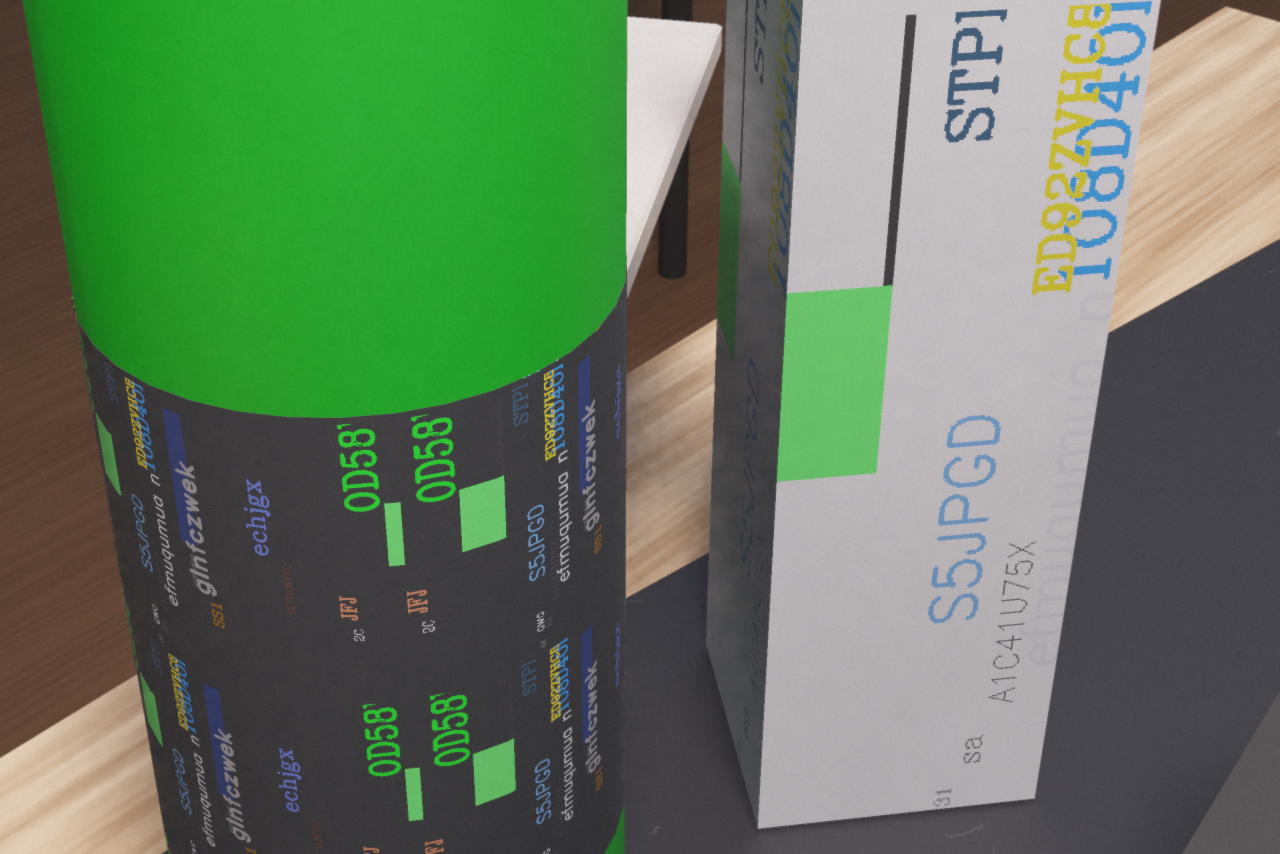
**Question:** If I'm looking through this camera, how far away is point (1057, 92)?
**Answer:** ~0.354 m

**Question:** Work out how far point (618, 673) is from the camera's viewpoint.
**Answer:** ~0.368 m

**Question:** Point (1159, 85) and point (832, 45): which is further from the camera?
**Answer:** point (1159, 85)

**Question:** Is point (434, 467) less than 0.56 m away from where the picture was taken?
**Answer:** yes

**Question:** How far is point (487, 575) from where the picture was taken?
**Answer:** ~0.321 m

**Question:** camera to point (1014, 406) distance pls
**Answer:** ~0.390 m

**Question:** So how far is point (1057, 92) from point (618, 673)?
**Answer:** ~0.127 m

